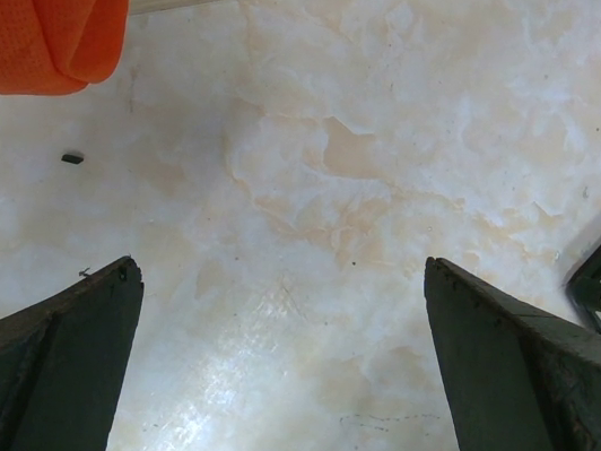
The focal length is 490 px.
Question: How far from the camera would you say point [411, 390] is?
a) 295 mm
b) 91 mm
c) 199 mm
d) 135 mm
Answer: a) 295 mm

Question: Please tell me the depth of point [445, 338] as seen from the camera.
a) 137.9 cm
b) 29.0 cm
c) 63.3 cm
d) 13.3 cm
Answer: d) 13.3 cm

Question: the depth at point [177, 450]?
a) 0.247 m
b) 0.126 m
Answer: a) 0.247 m

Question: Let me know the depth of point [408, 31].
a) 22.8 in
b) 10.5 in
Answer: b) 10.5 in

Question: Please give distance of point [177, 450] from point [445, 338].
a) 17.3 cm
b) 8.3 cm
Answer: a) 17.3 cm

